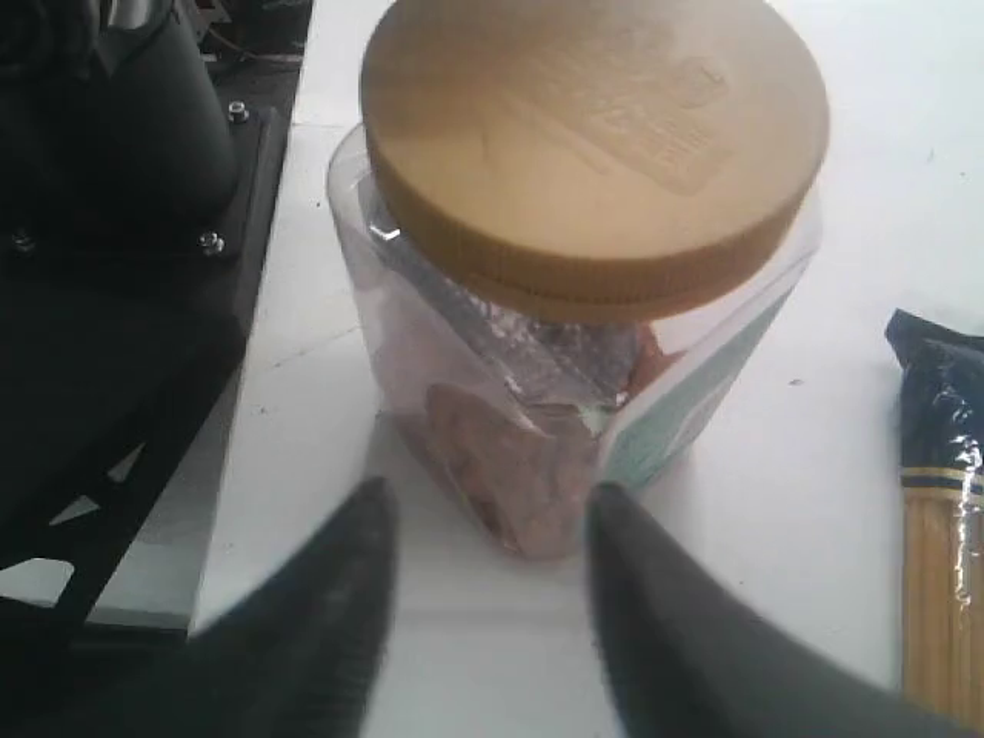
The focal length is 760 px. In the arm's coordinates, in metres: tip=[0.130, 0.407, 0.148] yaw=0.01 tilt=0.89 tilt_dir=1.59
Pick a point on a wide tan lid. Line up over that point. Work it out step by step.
Wide tan lid: at (592, 129)
Going straight down, the gripper lands at: (478, 666)
Error right in the picture ≈ 0.019 m
Error up in the picture ≈ 0.073 m
Picture right, in the arm's axes = (cos(yaw), sin(yaw)) = (cos(0.01), sin(0.01)) = (1.000, 0.010)
Picture up, in the arm's axes = (-sin(yaw), cos(yaw)) = (-0.010, 1.000)
Move = error right · picture right + error up · picture up = 0.019 · (1.000, 0.010) + 0.073 · (-0.010, 1.000) = (0.018, 0.073) m
Goal = tip + move = (0.130, 0.407) + (0.018, 0.073) = (0.148, 0.480) m
Length of the move = √(0.018² + 0.073²) = 0.075 m
Already lined up (within 0.02 m)? 0.075 ≥ 0.02, so no
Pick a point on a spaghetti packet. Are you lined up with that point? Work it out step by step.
Spaghetti packet: at (941, 509)
Going straight down, the gripper lands at: (478, 666)
Error right in the picture ≈ 0.150 m
Error up in the picture ≈ 0.047 m
Picture right, in the arm's axes = (cos(yaw), sin(yaw)) = (cos(0.01), sin(0.01)) = (1.000, 0.010)
Picture up, in the arm's axes = (-sin(yaw), cos(yaw)) = (-0.010, 1.000)
Move = error right · picture right + error up · picture up = 0.150 · (1.000, 0.010) + 0.047 · (-0.010, 1.000) = (0.150, 0.049) m
Goal = tip + move = (0.130, 0.407) + (0.150, 0.049) = (0.280, 0.456) m
Length of the move = √(0.150² + 0.049²) = 0.158 m
Lined up (within 0.02 m)? 0.158 ≥ 0.02, so no
